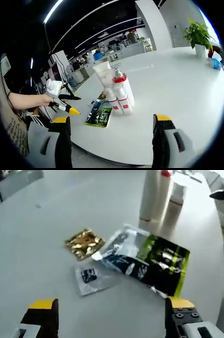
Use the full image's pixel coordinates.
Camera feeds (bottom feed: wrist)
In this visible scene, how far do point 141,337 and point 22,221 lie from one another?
44.2cm

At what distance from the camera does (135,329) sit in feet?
0.439

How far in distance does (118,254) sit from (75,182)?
48.2 centimetres

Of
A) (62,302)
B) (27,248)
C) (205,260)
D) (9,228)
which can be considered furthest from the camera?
(9,228)

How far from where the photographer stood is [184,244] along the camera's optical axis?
222 millimetres

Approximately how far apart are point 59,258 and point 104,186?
0.344m

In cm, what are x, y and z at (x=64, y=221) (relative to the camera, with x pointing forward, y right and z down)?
(27.6, -12.2, -8.4)

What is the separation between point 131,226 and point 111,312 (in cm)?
18.0

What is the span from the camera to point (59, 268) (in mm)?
195

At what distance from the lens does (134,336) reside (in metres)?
0.128

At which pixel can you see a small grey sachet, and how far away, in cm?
[93, 278], 18.2 cm

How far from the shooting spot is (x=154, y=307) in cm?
15.1

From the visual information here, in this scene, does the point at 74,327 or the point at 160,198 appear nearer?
the point at 74,327

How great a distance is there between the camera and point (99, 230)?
9.79 inches

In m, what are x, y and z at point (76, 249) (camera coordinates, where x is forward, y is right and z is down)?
(0.218, -0.069, -0.009)

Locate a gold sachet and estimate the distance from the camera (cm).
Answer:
(83,243), 22.6 cm

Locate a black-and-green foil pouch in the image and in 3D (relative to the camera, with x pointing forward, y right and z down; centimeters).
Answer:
(154, 261), at (19.2, 7.3, 1.4)

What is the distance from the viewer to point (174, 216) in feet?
0.635

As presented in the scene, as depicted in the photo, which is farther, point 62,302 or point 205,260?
point 205,260

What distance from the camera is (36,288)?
0.553 ft
